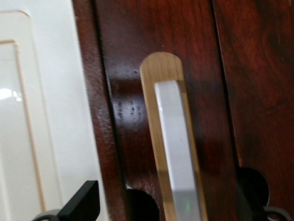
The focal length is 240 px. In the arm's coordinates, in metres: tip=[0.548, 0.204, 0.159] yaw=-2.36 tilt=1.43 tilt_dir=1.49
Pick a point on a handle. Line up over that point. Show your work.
Handle: at (176, 147)
Where the gripper would land: (206, 164)
Offset right in the image ≈ 0.004 m
Offset up in the image ≈ 0.037 m
Image right, in the arm's axes = (cos(yaw), sin(yaw)) = (cos(-2.36), sin(-2.36)) = (-0.710, -0.704)
Image up, in the arm's axes = (-sin(yaw), cos(yaw)) = (0.704, -0.710)
Move = offset right · image right + offset up · image up = 0.004 · (-0.710, -0.704) + 0.037 · (0.704, -0.710) = (0.023, -0.029) m
Goal = tip + move = (0.548, 0.204) + (0.023, -0.029) = (0.571, 0.175) m
Distance to move = √(0.023² + (-0.029)²) = 0.037 m
Lined up to begin with (within 0.02 m)? 0.037 ≥ 0.02, so no
